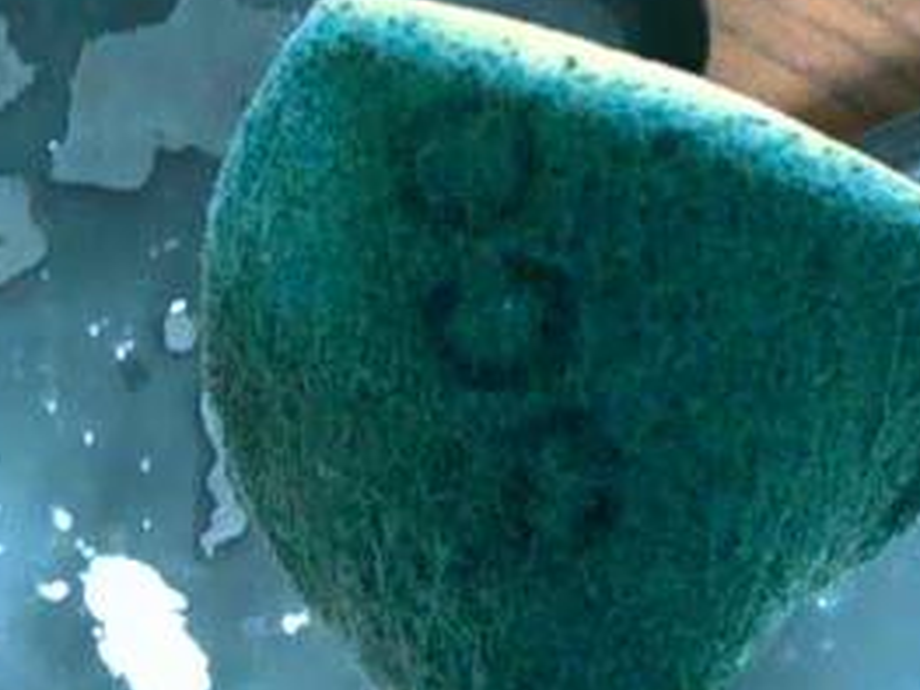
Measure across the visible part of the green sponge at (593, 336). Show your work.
Actual size ≈ 4.5 cm
Edge pixels: (296, 577), (832, 143)
Apparent size = √((832 − 296)² + (577 − 143)²) = 690 px
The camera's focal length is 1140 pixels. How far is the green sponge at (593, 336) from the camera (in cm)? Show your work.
Distance = focal length × actual size ÷ apparent size = 1140 × 4.5 ÷ 690 = 7.4 cm
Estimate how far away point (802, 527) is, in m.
0.072
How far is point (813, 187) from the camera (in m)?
0.069
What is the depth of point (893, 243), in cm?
7.0
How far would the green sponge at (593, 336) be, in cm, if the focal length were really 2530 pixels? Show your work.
Distance = focal length × actual size ÷ apparent size = 2530 × 4.5 ÷ 690 = 16.5 cm
